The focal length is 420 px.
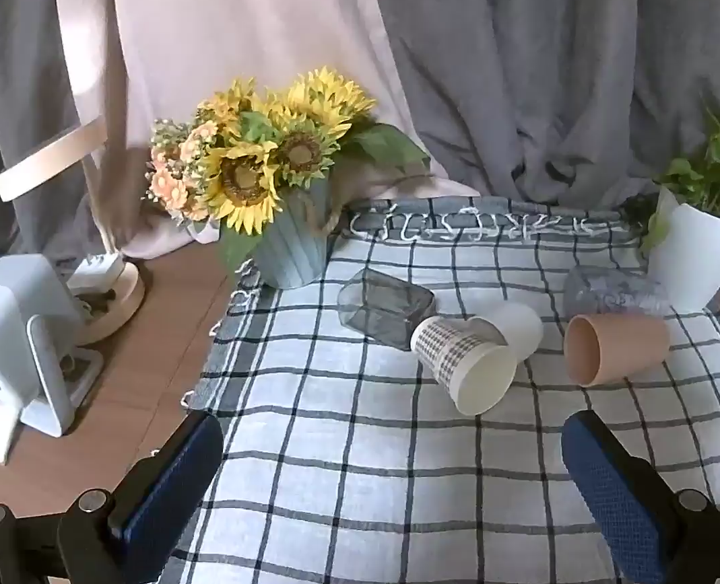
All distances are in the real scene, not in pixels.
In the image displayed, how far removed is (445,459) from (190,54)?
1.895ft

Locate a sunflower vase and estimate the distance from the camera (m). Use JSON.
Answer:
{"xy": [287, 242], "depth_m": 0.503}

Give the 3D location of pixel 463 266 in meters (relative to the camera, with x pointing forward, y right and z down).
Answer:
(0.556, 0.142, -0.035)

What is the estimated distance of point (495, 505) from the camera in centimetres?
29.9

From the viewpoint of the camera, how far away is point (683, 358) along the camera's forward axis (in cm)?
37.5

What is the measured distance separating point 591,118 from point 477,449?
0.42m

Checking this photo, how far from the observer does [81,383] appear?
0.44m

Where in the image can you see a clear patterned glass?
(613, 292)

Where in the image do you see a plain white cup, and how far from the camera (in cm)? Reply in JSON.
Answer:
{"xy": [514, 327], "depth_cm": 37.8}

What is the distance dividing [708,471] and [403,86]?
634 millimetres

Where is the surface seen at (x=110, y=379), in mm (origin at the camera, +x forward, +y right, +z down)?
(463, -328, 113)

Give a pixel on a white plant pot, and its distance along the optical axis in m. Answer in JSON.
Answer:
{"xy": [696, 257], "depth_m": 0.380}

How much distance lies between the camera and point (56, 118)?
56.4 centimetres

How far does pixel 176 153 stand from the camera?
38.7cm

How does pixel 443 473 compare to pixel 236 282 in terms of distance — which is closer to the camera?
pixel 443 473

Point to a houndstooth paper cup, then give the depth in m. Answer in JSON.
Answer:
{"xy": [464, 362], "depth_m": 0.346}

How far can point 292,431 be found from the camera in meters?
0.38

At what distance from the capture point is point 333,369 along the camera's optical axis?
44.0cm

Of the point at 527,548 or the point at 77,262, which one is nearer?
the point at 527,548

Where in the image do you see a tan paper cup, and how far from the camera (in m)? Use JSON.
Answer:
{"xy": [616, 348], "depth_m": 0.337}

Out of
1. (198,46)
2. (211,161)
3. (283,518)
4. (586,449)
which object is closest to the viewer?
(586,449)

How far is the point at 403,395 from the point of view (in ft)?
1.32

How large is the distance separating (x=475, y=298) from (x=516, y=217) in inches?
6.88
